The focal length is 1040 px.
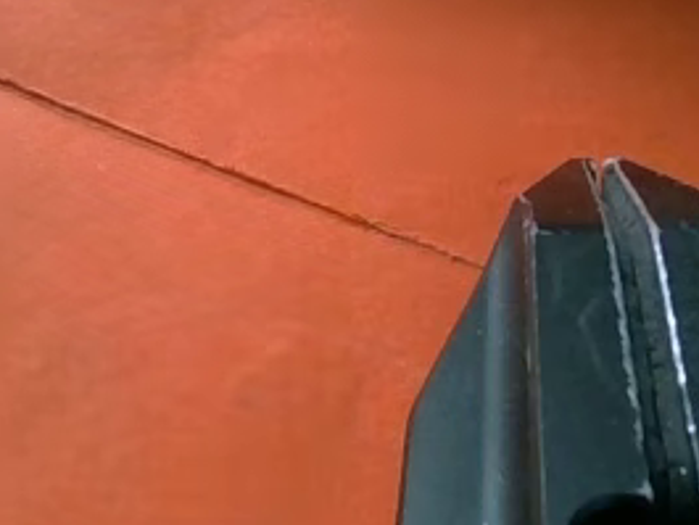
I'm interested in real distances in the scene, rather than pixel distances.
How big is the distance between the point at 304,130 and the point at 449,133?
1.5 centimetres

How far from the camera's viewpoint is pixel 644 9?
116 mm

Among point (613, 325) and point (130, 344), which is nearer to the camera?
point (613, 325)

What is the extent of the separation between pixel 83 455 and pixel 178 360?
0.035 ft

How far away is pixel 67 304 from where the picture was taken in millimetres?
98

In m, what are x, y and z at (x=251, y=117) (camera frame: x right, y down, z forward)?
(-0.010, -0.015, 0.107)

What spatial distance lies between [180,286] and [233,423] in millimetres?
13

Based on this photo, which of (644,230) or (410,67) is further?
(410,67)

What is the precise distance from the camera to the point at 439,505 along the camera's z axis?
0.06 metres

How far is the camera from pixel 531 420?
0.203 ft

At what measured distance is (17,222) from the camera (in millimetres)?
100

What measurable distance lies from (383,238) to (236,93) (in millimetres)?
22

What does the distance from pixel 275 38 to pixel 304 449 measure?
44mm

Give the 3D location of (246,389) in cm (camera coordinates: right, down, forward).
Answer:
(-0.9, 1.1, 9.8)

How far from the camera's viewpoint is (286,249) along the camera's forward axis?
10.1 centimetres

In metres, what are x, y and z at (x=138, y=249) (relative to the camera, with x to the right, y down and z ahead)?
(-0.019, -0.001, 0.100)

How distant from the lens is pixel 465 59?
0.11m

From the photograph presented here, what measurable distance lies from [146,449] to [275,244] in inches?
0.83

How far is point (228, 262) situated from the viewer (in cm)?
10.0

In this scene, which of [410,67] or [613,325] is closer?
[613,325]

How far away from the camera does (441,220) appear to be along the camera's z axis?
101 millimetres
